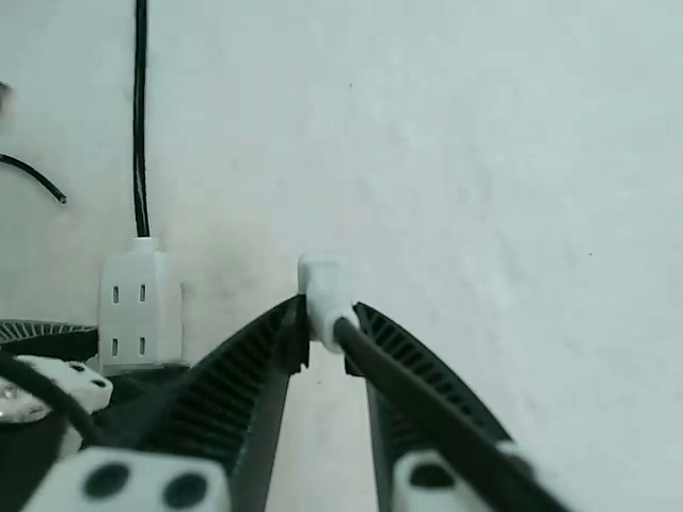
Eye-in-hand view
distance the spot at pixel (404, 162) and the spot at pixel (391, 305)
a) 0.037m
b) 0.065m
b
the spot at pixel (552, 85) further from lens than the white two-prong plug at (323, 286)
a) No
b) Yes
b
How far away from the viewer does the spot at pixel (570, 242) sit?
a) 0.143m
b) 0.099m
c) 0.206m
c
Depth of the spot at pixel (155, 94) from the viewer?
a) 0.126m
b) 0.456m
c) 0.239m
c
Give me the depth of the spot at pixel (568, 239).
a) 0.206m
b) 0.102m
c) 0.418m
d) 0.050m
a
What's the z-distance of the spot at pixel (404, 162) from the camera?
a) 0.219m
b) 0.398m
a
